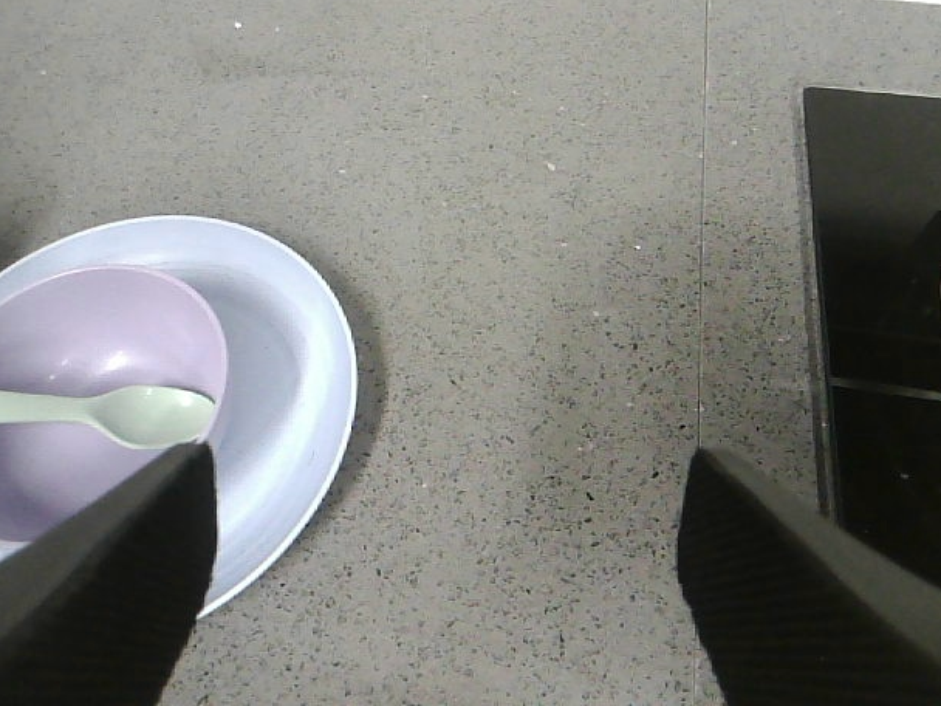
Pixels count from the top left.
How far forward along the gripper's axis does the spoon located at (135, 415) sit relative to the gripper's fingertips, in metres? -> roughly 0.222m
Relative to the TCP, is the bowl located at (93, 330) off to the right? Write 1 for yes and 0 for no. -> 0
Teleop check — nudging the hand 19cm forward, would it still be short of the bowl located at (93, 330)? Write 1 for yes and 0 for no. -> 1
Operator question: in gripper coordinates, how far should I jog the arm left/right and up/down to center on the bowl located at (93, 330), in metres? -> left: 0.188m, down: 0.081m
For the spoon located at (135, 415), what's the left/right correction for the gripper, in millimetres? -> left: 152mm
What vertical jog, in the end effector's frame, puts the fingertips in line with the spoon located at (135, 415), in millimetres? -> down: 105mm
